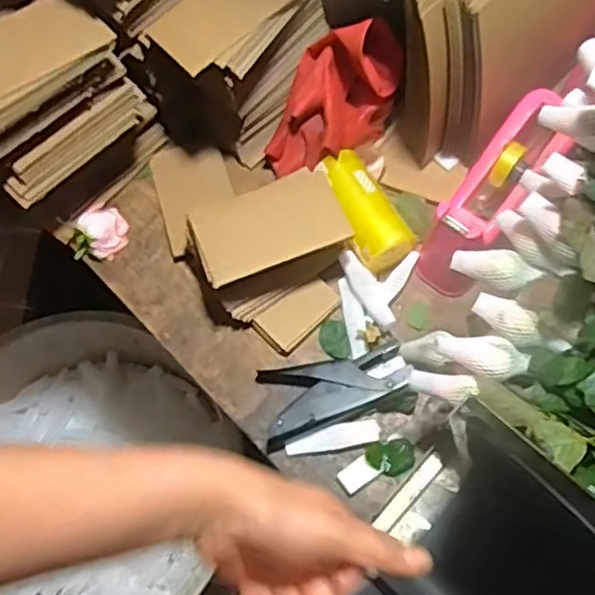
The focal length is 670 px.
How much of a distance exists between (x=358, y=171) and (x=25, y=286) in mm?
876

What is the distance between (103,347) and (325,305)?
0.700m

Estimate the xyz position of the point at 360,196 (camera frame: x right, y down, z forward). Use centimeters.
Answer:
(6.3, -10.0, 66.3)

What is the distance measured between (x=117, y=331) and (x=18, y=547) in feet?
3.068

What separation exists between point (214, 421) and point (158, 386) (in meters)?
0.130

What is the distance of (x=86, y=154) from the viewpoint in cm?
67.8

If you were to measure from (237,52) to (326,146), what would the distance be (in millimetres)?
121

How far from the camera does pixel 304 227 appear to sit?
643mm

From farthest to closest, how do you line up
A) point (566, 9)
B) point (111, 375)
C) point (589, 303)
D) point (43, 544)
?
point (111, 375), point (566, 9), point (589, 303), point (43, 544)

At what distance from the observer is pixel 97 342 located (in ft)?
4.110

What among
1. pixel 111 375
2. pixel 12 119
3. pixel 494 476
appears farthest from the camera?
pixel 111 375

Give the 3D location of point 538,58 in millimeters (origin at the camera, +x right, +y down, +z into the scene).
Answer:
(255, -253, 690)

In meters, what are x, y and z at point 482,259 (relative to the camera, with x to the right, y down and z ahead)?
(0.150, -0.030, 0.531)

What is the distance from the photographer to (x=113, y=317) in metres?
1.245

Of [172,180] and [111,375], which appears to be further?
[111,375]

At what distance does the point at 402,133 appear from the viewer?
72.1 centimetres

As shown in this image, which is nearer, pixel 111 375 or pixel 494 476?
pixel 494 476

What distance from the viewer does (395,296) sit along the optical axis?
672mm

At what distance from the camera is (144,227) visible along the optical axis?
737 millimetres

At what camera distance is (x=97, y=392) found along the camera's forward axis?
1.285 metres

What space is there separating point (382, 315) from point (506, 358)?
0.176m

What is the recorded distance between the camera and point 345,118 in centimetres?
70.4

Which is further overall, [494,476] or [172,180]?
[172,180]
